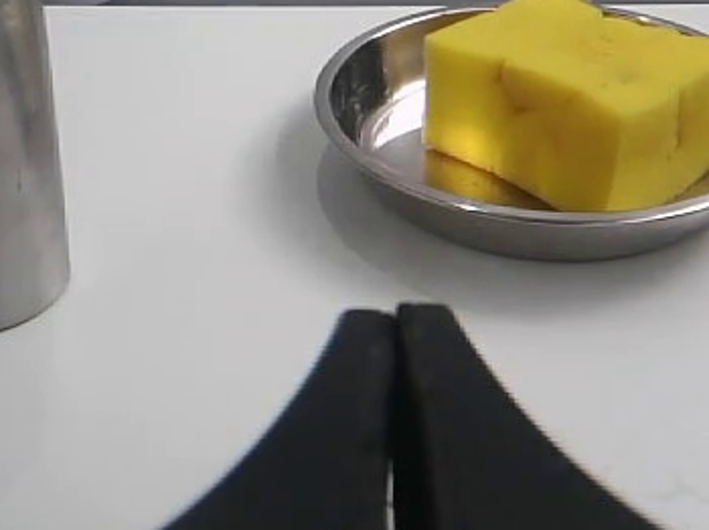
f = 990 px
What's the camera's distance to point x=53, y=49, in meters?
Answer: Looks like 0.610 m.
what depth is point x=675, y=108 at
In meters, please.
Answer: 0.410 m, roughly.
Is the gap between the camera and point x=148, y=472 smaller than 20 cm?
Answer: no
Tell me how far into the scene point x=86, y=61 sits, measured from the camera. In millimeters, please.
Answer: That's 594 mm.
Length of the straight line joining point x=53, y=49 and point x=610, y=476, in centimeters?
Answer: About 43.1 cm apart.
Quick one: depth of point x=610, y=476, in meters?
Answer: Around 0.342 m.
